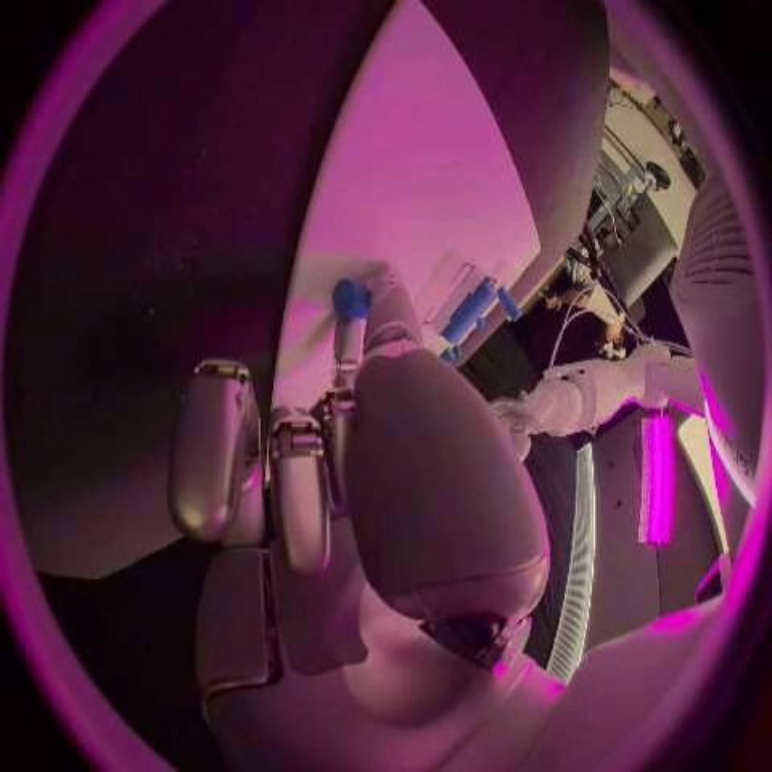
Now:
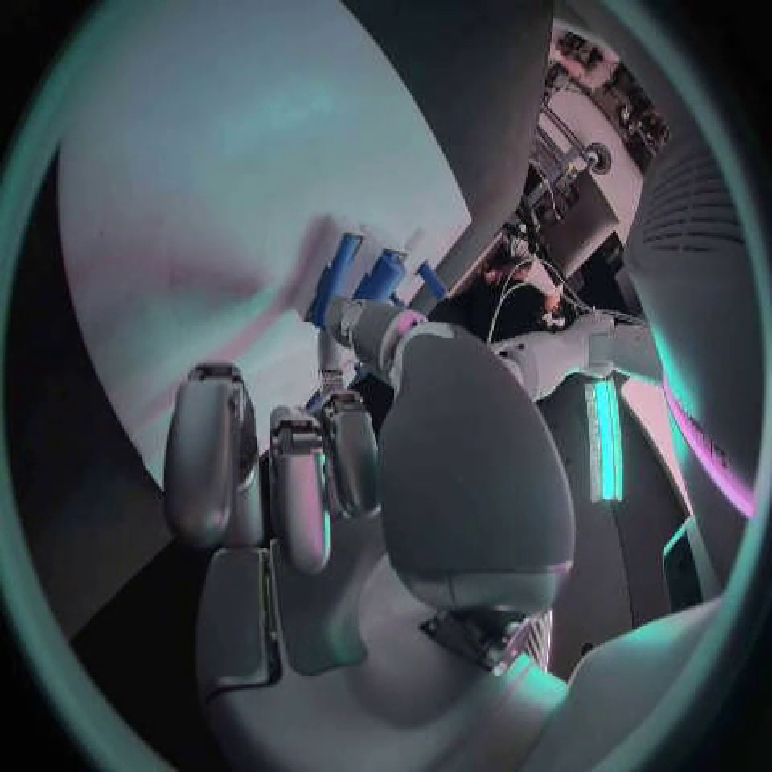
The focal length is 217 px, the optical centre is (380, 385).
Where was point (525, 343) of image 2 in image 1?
[585, 369]
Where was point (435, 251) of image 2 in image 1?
[510, 277]
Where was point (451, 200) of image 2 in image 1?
[527, 233]
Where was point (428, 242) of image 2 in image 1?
[508, 268]
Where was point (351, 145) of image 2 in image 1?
[474, 199]
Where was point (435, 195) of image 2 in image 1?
[517, 231]
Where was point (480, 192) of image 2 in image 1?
[549, 224]
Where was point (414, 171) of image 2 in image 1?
[506, 215]
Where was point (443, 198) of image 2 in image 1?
[522, 233]
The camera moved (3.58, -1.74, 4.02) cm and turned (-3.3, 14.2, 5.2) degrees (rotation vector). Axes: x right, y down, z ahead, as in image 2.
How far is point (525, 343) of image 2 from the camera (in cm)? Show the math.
Same point in image 1: (585, 369)
Lens distortion: too large to triangulate
Depth by eye ≈ 36.0 cm
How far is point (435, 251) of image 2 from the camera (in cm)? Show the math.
Same point in image 1: (510, 277)
Lens distortion: too large to triangulate
Depth by eye ≈ 26.0 cm
